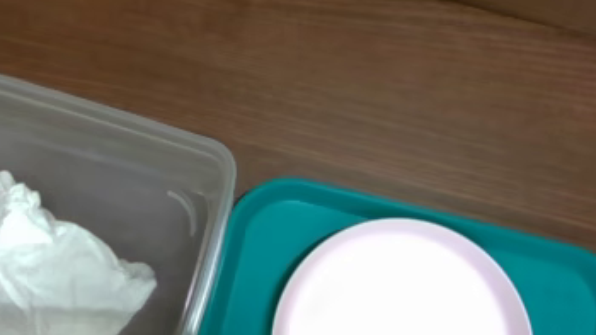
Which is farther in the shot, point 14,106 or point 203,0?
point 203,0

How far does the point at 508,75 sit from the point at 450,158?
0.290ft

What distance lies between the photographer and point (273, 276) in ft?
1.348

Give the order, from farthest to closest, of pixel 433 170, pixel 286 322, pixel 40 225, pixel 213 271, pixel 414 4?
pixel 414 4
pixel 433 170
pixel 286 322
pixel 40 225
pixel 213 271

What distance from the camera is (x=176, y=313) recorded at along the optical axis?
0.390 m

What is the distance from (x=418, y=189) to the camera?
45.0 cm

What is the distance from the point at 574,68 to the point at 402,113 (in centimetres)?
15.0

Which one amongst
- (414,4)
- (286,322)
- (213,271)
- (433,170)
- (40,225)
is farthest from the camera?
(414,4)

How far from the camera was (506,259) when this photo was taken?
1.450 feet

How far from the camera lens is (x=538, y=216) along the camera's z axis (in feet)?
1.505

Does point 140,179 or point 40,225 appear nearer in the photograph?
point 40,225

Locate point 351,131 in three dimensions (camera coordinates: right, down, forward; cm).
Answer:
(4.1, -2.7, 45.5)

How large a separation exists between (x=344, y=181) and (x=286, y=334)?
0.418ft

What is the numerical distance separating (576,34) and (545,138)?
0.097 metres

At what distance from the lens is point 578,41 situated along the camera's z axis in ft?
1.658

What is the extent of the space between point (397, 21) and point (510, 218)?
7.23 inches

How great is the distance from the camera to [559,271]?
0.444 m

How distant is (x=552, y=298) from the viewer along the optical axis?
1.438ft

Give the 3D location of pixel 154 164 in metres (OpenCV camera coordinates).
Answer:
(-0.108, -0.002, 0.405)

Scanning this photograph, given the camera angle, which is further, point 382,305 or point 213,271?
point 382,305

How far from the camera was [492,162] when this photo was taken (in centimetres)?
46.6

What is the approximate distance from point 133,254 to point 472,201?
266mm

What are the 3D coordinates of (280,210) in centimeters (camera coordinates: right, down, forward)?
(-1.5, 3.3, 42.5)
